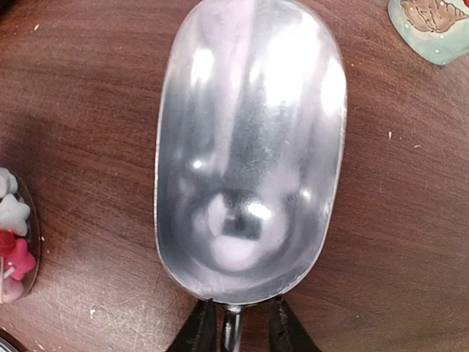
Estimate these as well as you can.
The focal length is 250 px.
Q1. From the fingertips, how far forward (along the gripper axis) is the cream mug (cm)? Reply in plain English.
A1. Approx. 8.6 centimeters.

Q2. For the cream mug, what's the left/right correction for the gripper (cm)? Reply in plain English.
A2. Something like 13.5 centimeters right.

